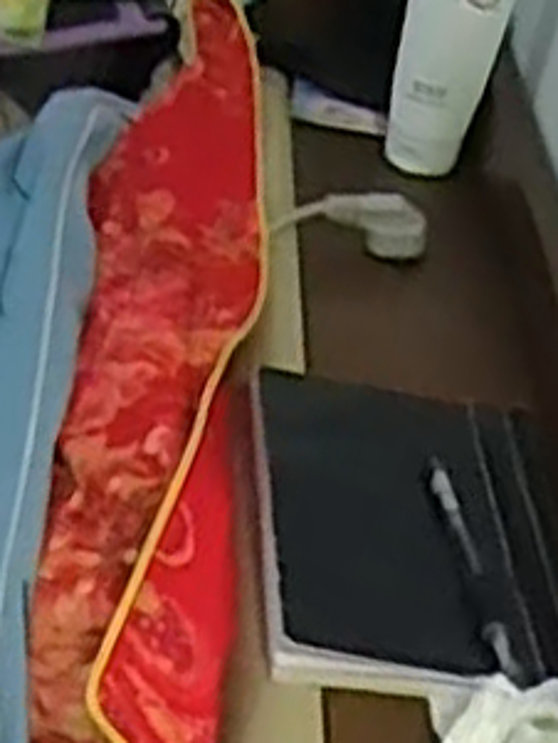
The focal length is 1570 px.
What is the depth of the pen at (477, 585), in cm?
68.3
